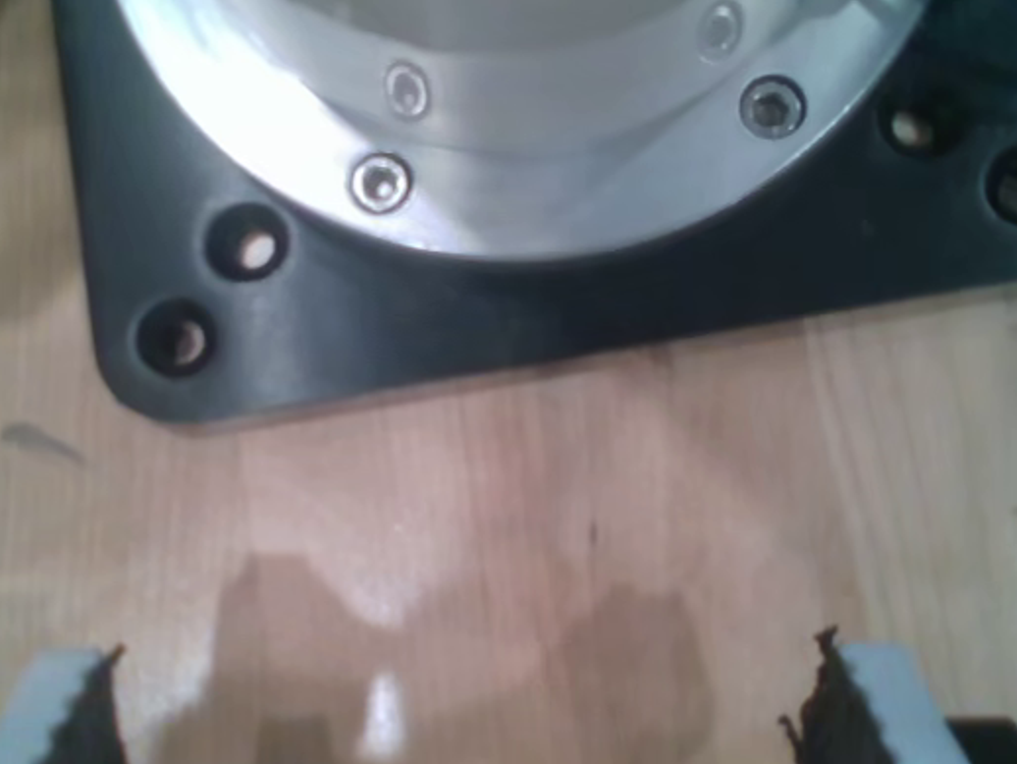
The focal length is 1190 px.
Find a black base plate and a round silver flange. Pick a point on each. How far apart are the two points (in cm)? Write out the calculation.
Black base plate: at (870, 222), depth: about 16.8 cm
Round silver flange: at (599, 144), depth: about 16.1 cm
Offset in the image plane: about 4.0 cm
Depth offset = 16.8 - 16.1 = 0.7 cm
Total distance = sqrt(offset in the image plane^2 + depth offset^2) = sqrt(4.0^2 + 0.7^2) = 4.1 cm
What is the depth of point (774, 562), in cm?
16.9
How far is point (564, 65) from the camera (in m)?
0.141
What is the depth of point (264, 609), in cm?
17.4
